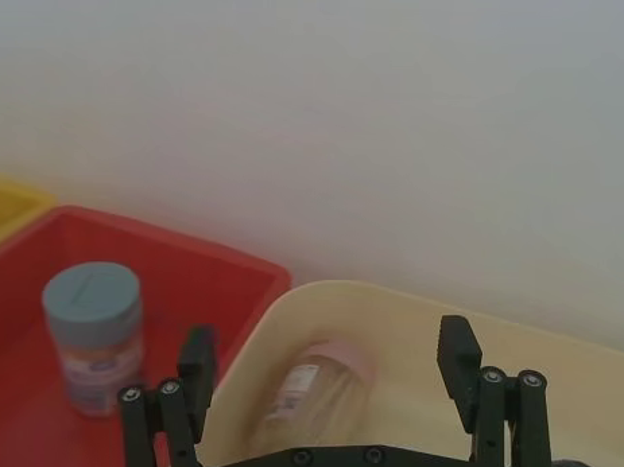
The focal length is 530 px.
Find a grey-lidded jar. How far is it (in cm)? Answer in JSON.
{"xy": [92, 300], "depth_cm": 25.7}
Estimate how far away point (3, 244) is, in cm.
32.5
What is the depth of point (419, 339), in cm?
30.2
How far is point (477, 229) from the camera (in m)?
0.30
